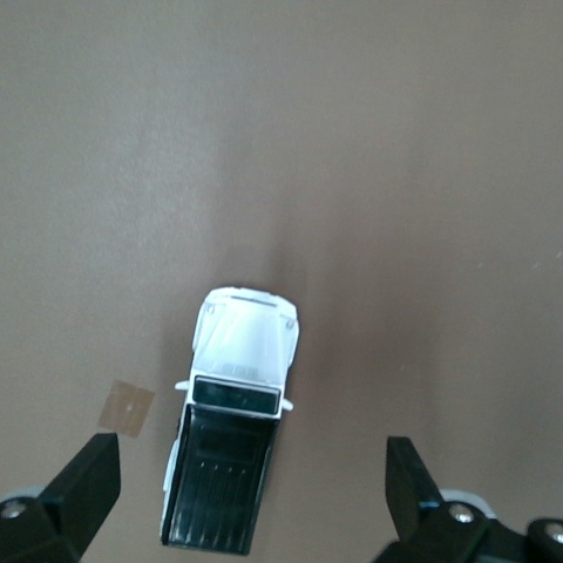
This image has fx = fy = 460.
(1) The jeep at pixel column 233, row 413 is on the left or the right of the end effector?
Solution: left
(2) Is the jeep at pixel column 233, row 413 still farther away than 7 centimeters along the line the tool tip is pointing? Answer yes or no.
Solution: no
